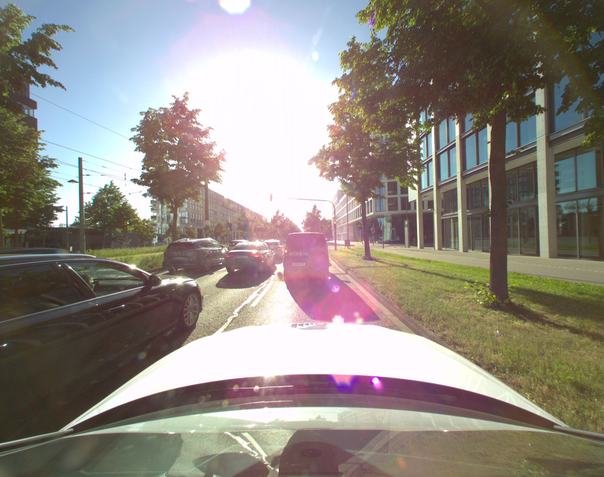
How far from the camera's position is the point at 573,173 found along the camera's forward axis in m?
13.8

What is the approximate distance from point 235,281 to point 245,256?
1615 mm

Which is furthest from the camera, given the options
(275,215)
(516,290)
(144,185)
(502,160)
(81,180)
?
(275,215)

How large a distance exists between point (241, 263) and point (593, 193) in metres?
19.7

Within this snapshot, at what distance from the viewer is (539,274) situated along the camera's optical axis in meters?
8.61

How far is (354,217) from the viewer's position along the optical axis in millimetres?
71063

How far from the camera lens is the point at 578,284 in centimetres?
671

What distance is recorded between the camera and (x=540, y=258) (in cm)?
1350

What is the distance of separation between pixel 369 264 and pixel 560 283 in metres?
6.29

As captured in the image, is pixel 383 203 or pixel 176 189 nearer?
pixel 176 189

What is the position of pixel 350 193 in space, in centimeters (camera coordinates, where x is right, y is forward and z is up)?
(292, 1502, 289)

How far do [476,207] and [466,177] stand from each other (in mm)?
6482

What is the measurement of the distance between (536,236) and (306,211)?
2244 inches

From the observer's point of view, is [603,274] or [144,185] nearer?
[603,274]

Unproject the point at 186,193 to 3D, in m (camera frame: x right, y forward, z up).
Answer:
(-7.33, 13.86, 2.66)

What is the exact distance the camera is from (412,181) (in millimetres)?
12874

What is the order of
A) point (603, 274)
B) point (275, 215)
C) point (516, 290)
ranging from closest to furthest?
point (516, 290)
point (603, 274)
point (275, 215)

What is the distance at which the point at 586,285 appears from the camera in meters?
6.62

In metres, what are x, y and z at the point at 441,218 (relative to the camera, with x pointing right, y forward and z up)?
(15.14, 25.21, 2.10)

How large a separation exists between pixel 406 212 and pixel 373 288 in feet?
154

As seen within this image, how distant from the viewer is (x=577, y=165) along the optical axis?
542 inches

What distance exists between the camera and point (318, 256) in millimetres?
8363
